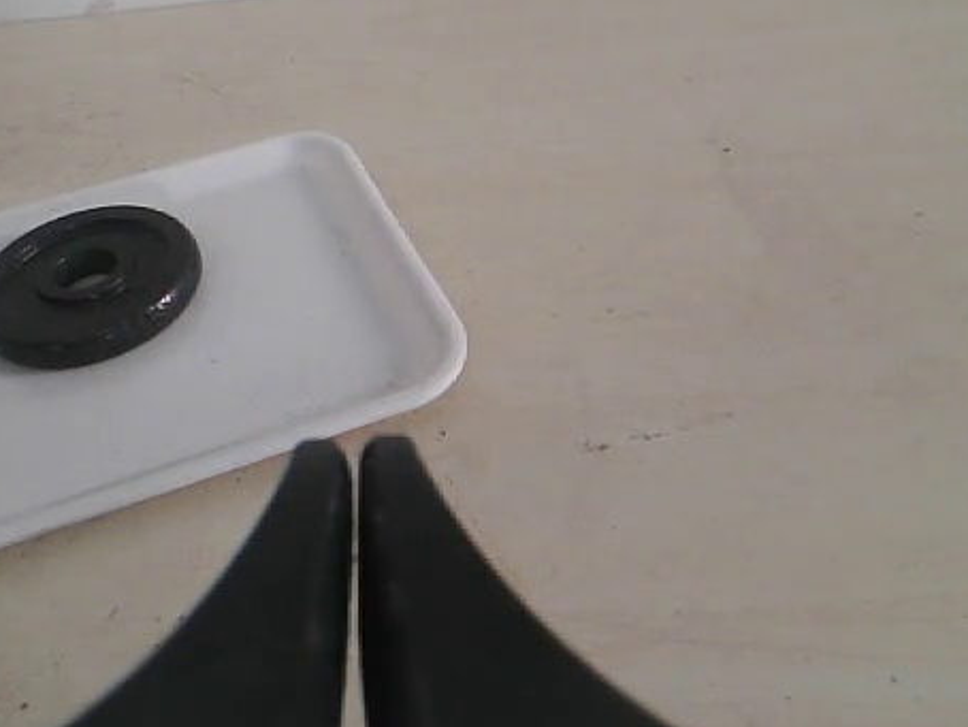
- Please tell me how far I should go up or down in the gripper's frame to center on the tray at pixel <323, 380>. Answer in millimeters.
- The up/down move of the end effector in its own frame that lines it up with the tray at pixel <323, 380> is 114 millimeters down.
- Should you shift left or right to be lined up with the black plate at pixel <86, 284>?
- Left, no doubt.
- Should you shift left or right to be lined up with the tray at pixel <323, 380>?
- Left, no doubt.
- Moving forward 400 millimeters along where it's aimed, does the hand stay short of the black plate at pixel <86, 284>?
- No.
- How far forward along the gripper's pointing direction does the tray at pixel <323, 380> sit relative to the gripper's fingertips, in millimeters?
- 238 millimeters more.
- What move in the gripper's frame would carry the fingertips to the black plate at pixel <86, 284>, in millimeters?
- It's 112 millimeters to the left, 105 millimeters down and 307 millimeters forward.
